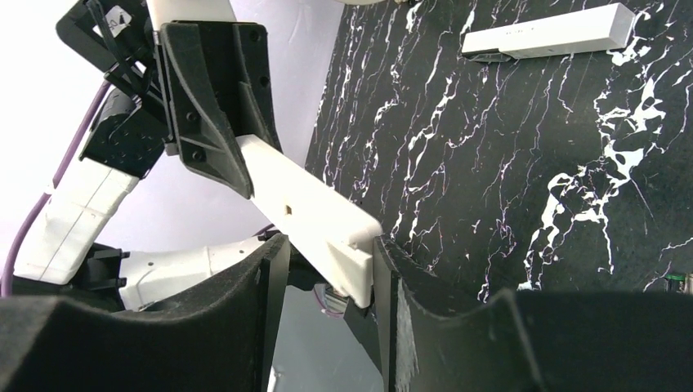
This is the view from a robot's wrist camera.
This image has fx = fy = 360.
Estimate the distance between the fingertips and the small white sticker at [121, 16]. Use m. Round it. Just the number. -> 0.26
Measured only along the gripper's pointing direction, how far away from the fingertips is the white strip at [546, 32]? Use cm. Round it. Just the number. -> 22
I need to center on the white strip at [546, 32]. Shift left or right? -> right
